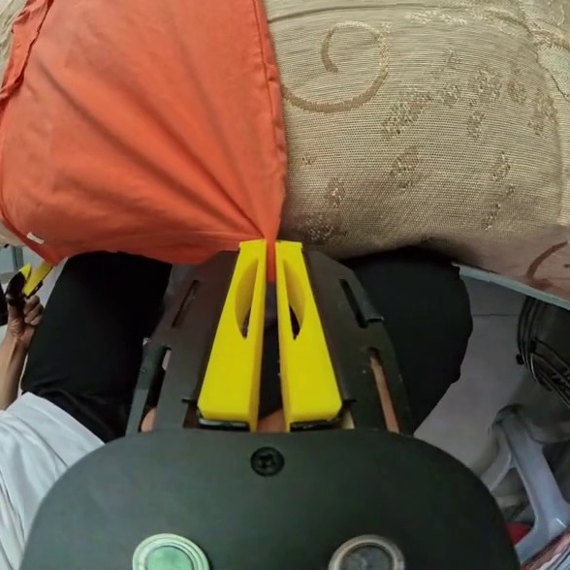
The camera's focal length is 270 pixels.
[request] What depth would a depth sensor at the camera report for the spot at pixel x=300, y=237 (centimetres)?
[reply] Approx. 26.0 cm
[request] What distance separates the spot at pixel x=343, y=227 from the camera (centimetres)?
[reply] Approx. 23.9 cm
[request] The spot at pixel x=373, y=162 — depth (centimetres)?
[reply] Approx. 20.2 cm
